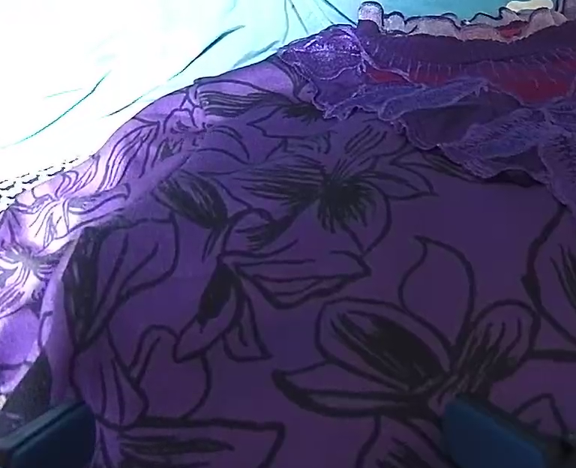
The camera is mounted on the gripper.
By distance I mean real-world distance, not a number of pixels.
What distance is there between point x=378, y=461 and point x=59, y=226?
Around 7.8 in.

Where along the depth axis is point x=564, y=239, counting from the camera?
6.9 in.

Point x=25, y=316 to point x=165, y=433, how far?
approx 4.1 in

